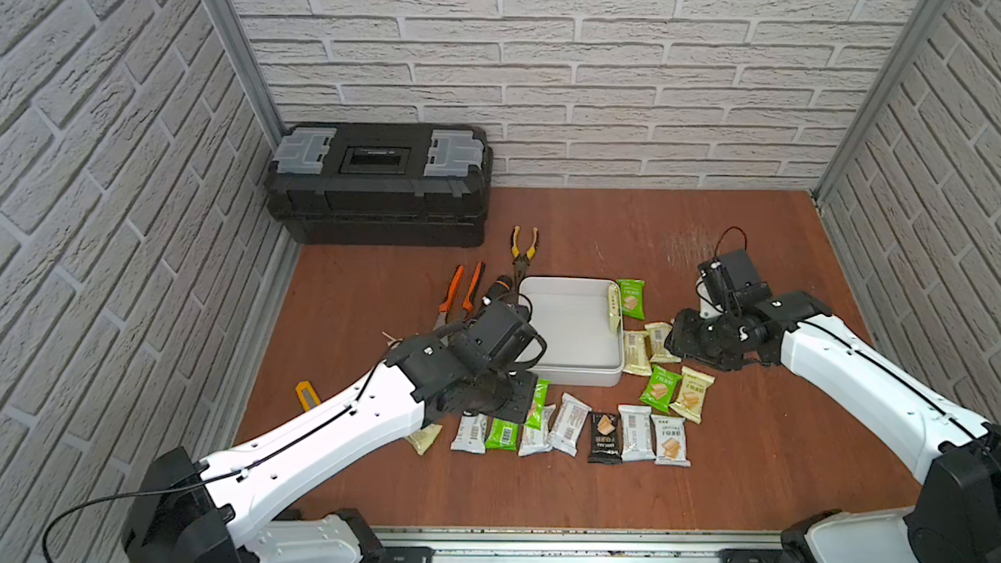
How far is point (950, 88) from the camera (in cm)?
89.1
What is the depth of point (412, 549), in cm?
77.5
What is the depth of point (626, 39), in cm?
99.2
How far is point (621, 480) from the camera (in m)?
0.848
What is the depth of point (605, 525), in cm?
80.5
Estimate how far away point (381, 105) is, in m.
1.090
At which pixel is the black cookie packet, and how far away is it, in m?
(605, 429), 0.873 m
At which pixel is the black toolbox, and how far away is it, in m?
(395, 185), 1.003 m
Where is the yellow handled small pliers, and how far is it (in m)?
(520, 266), 1.094 m
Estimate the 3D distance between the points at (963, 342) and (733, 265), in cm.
48.1
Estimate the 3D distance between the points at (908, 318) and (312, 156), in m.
1.137
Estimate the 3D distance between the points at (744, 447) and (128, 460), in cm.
90.0
